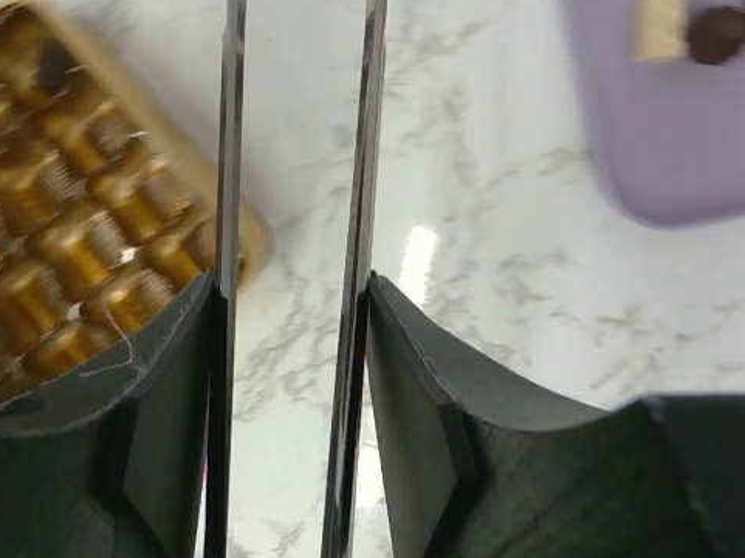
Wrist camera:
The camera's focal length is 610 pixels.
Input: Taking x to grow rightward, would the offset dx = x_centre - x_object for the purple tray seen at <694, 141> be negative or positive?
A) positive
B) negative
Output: B
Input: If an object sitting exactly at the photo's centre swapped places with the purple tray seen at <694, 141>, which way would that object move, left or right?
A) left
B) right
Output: B
